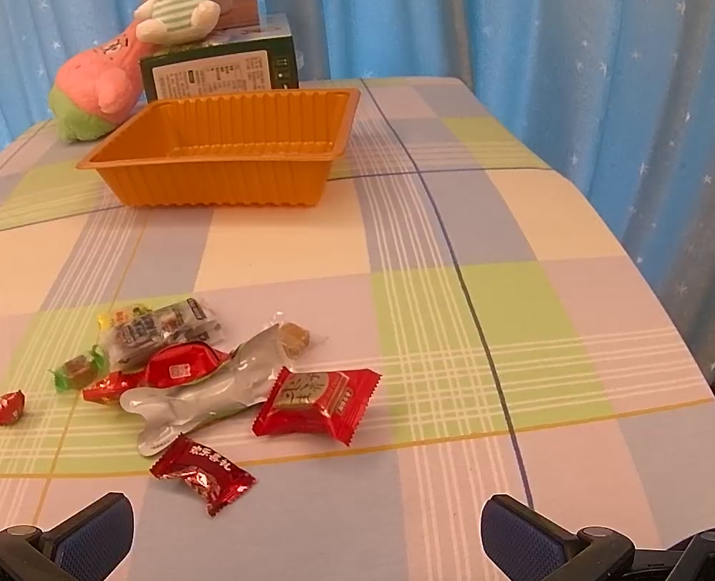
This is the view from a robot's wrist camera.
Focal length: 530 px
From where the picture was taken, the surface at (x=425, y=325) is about 38.9 cm away.
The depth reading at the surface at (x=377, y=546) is 25.4 cm.
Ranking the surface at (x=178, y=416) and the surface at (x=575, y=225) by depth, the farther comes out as the surface at (x=575, y=225).
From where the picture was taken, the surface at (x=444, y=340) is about 37.7 cm away.
